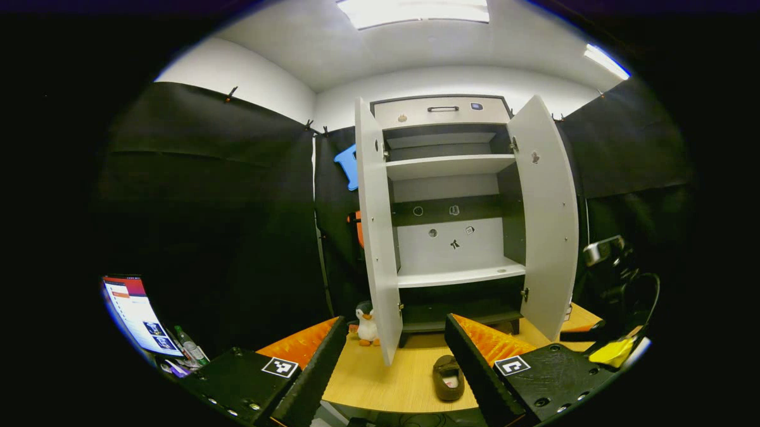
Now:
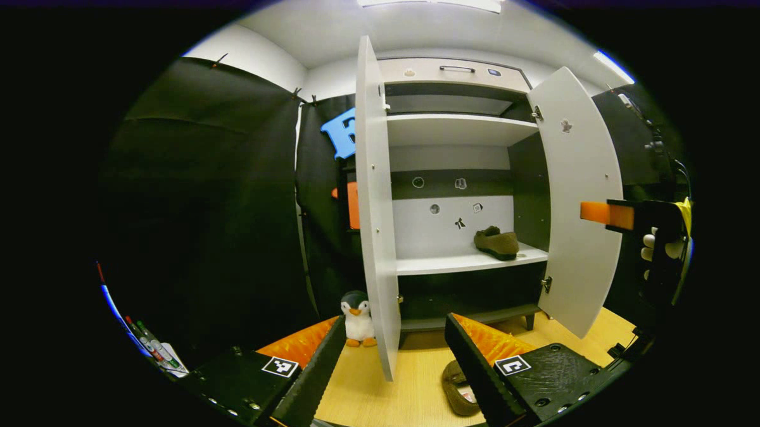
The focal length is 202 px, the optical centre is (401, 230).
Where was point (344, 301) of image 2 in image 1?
[358, 308]
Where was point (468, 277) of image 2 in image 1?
[461, 288]
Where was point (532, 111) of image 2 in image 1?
[510, 142]
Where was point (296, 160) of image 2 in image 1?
[314, 189]
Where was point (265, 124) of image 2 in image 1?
[284, 158]
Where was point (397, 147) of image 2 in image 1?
[398, 182]
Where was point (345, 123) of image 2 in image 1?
[355, 154]
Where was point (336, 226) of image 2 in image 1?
[351, 247]
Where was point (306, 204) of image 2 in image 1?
[325, 228]
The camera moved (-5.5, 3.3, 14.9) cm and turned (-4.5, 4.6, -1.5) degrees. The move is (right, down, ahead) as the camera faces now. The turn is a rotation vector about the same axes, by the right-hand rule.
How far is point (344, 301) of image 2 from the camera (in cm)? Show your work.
Same point in image 1: (358, 308)
Lens distortion: too large to triangulate
Estimated depth ≈ 60.0 cm
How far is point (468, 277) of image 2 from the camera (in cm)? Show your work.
Same point in image 1: (461, 288)
Lens distortion: too large to triangulate
Estimated depth ≈ 72.0 cm
